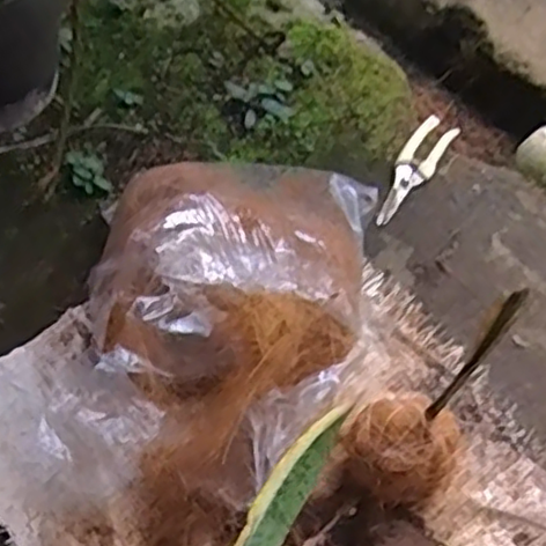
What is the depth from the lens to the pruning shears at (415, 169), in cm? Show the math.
Edges: (440, 120), (375, 223)
Real size across the line of sight ≈ 15.4 cm
Size in the image = √((440 − 375)² + (223 − 120)²) = 122 px
Focal length ≈ 760 px
Depth = focal length × real size ÷ size in the image = 760 × 15.4 ÷ 122 = 95.9 cm
